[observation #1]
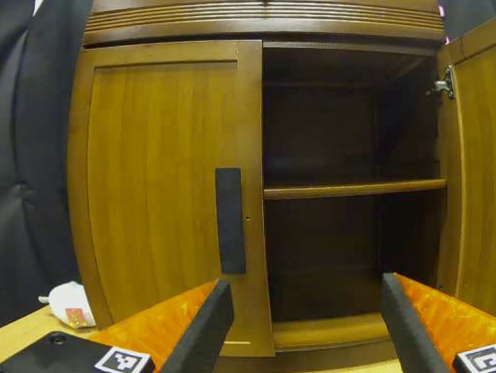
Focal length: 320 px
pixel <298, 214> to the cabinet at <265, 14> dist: 571 mm
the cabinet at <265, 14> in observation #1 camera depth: 401 mm
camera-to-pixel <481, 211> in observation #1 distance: 326 mm
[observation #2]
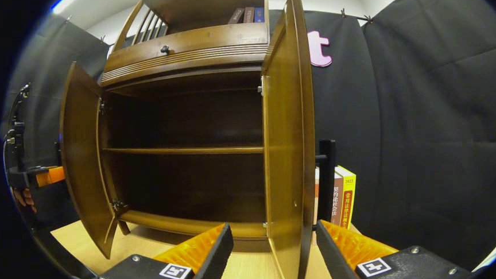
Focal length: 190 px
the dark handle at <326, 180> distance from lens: 179 mm
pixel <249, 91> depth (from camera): 742 mm
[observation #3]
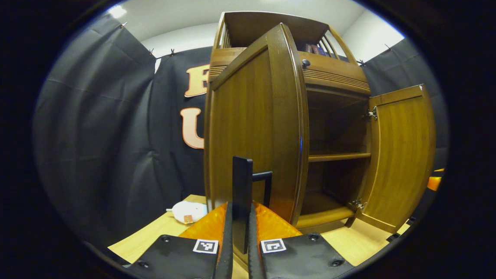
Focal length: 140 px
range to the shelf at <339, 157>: 372 mm
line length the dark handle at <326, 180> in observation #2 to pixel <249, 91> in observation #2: 632 mm
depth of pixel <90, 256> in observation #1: 438 mm
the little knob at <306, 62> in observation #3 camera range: 347 mm
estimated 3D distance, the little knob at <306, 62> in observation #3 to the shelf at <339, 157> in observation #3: 353 mm
